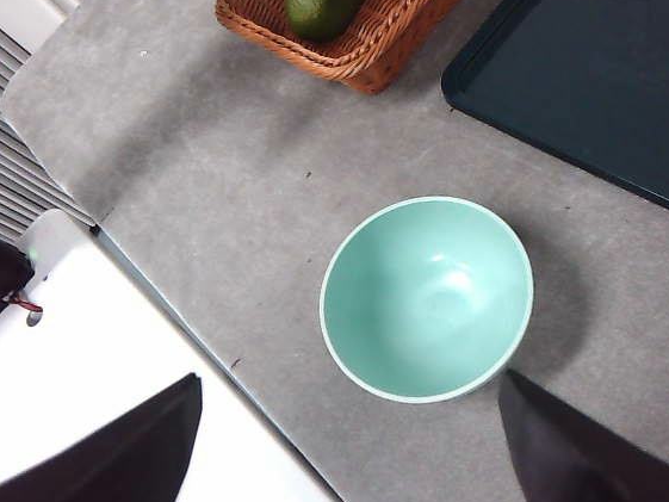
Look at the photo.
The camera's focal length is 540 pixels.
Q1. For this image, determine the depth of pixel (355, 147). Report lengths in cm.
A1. ~43.1 cm

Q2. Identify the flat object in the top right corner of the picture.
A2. It is a dark tray with a rounded corner.

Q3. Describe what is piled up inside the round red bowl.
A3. The round bowl is actually a pale mint green, and it is empty.

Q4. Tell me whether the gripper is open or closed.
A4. The gripper is open, with its two dark fingers spread wide apart.

